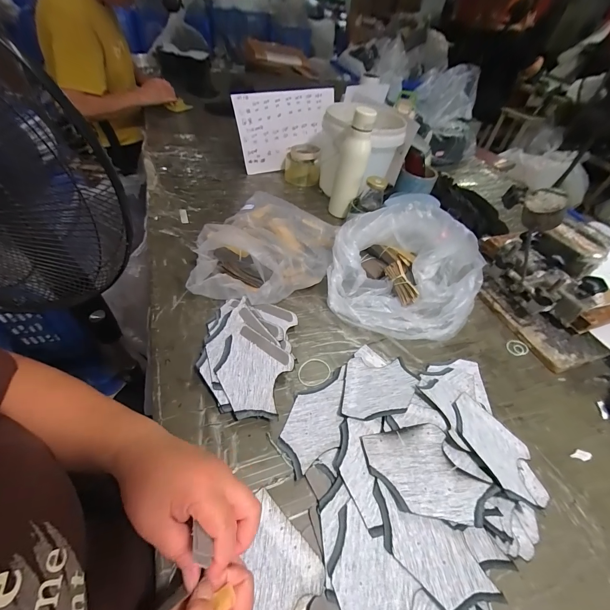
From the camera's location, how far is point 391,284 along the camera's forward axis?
59.9cm

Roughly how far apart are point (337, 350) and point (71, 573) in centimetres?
37.7

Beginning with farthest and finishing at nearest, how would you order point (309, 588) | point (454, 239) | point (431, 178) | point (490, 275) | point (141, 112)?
point (141, 112), point (431, 178), point (490, 275), point (454, 239), point (309, 588)

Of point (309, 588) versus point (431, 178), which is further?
point (431, 178)

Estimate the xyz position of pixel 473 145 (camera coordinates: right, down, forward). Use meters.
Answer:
(0.604, -0.572, 1.059)

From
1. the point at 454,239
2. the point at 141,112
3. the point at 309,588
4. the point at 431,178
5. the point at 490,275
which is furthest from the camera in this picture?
the point at 141,112

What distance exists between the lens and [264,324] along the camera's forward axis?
47.2cm

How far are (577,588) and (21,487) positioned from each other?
0.530 m

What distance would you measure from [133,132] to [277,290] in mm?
946

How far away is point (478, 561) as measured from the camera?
0.304 meters

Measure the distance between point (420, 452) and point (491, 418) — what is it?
0.137m

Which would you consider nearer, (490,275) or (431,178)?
(490,275)

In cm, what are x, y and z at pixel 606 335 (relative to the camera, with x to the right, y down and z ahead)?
(59.4, 5.9, 58.3)

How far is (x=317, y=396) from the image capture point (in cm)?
42.5

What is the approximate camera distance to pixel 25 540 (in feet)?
0.612

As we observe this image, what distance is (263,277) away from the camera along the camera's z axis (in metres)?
0.541

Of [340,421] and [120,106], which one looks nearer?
[340,421]

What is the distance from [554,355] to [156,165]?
40.84 inches

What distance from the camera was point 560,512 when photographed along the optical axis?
0.368 meters

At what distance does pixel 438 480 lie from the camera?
347mm

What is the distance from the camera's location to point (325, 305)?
0.554m

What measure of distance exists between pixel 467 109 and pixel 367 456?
1.162 m

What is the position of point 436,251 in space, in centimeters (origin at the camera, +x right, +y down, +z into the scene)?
(25.2, -10.3, 56.7)
